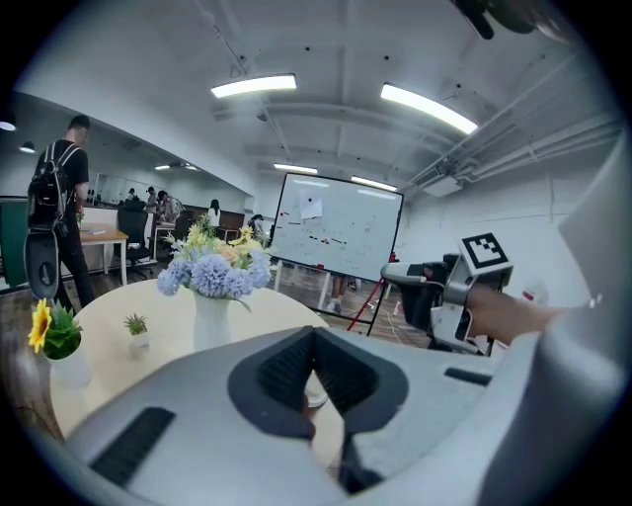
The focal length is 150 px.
(1) How much further from the lens than the surface at column 229, row 281 is the surface at column 312, row 210? Use m.
Solution: by 1.20 meters
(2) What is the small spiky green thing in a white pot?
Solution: It is a small potted plant.
(3) Which one is closer to the lens, the surface at column 434, row 232 or the surface at column 353, row 252, in this image?
Solution: Pretty sure it's the surface at column 353, row 252.
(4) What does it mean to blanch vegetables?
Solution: Boil briefly, then cool in ice water
(5) please estimate depth for the surface at column 207, row 169
Use m.
Solution: I'd say 2.61 meters.
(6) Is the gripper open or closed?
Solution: The gripper is partly open, with its dark jaws meeting or nearly meeting only at the far tips.
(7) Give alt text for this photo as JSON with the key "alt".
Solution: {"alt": "Wrist-camera view of a gripper over a round table with potted flowers, in a large room with people in the background"}
(8) Which one is less deep in the scene, the whiteboard at pixel column 338, row 228 or the surface at column 414, row 303?
Solution: Looks like the surface at column 414, row 303.
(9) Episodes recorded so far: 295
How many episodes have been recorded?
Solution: So far, 295 episodes have been recorded.
